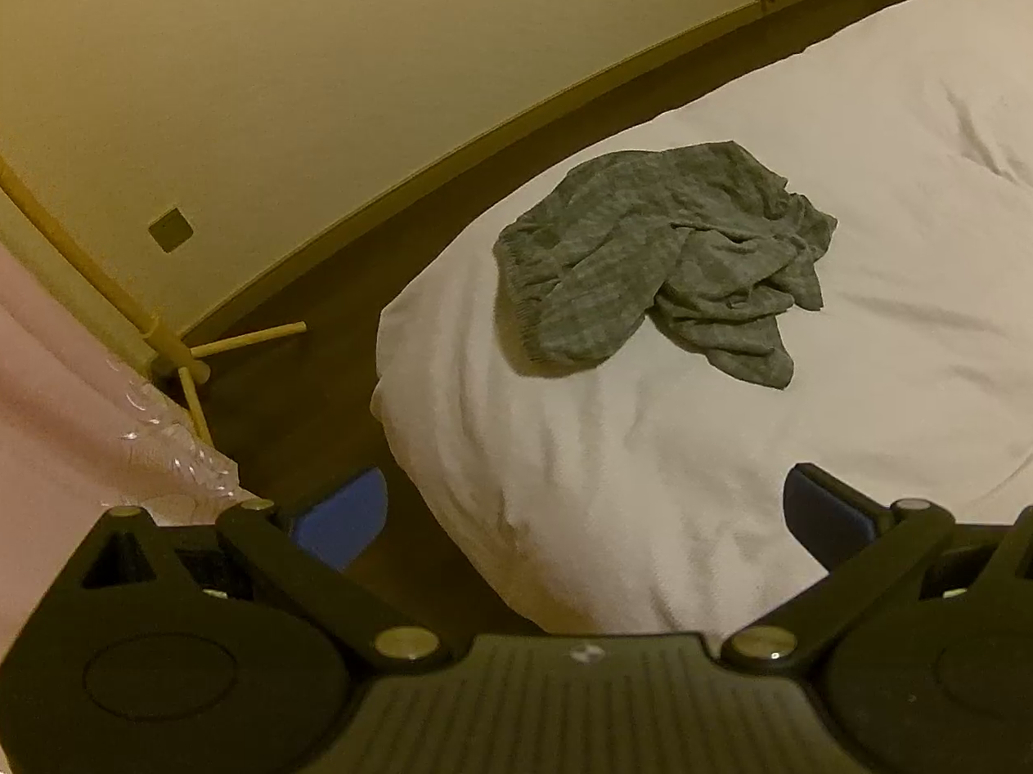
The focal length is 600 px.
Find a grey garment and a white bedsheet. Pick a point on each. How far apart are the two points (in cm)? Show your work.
Grey garment: pixel (695, 236), depth: about 59.5 cm
White bedsheet: pixel (1022, 181), depth: about 63.0 cm
Difference across the image: about 47.2 cm
Depth difference = 63.0 - 59.5 = 3.5 cm
Distance = sqrt(difference across the image^2 + depth difference^2) = sqrt(47.2^2 + 3.5^2) = 47.3 cm
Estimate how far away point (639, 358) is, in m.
0.580
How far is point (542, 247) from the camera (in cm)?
62.7
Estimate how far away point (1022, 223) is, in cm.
60.1
